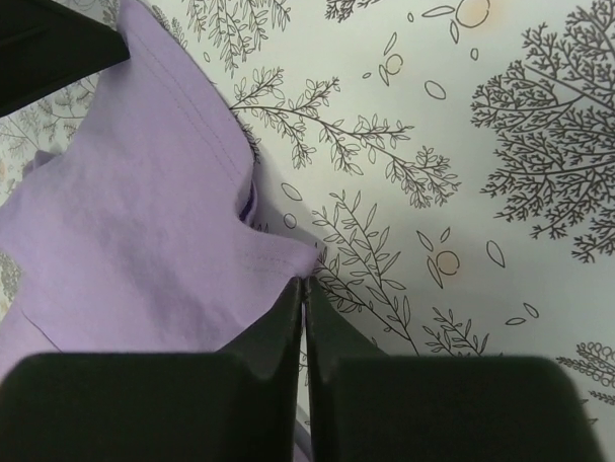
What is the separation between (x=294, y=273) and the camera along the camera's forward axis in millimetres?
151

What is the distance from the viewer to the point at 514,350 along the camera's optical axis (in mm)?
112

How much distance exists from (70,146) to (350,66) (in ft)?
0.617

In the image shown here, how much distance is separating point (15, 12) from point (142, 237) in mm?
107

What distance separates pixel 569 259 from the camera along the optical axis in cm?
10.3

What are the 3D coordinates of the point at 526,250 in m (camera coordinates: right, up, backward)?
(0.060, -0.005, -0.108)

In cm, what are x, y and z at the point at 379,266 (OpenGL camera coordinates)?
(2.4, -1.2, -13.5)

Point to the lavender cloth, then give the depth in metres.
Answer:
[136, 231], 0.201 metres

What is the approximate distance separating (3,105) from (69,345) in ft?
0.507

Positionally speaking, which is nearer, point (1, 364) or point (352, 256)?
point (352, 256)

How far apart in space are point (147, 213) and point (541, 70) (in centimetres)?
17.3

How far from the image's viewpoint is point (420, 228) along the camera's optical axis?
126 millimetres

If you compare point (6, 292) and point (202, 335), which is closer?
point (202, 335)

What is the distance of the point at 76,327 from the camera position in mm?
236

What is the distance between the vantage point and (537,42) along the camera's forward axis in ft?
0.336

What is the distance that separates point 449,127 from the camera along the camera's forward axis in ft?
0.385

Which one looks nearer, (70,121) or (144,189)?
(144,189)

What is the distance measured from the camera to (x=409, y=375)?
3.3 cm
